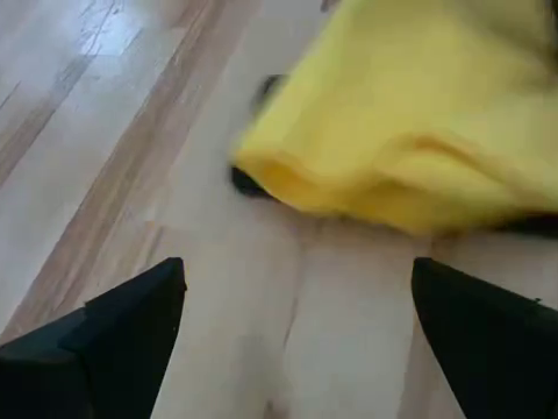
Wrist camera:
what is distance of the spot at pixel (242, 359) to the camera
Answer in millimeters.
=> It's roughly 165 millimeters from the lens.
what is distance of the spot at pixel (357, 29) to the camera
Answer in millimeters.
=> It's roughly 165 millimeters from the lens.
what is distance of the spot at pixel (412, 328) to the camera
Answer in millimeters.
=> It's roughly 165 millimeters from the lens.
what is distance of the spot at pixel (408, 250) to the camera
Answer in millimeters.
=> It's roughly 184 millimeters from the lens.
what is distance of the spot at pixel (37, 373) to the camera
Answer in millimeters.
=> It's roughly 47 millimeters from the lens.
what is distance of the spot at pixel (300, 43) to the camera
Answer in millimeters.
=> It's roughly 278 millimeters from the lens.
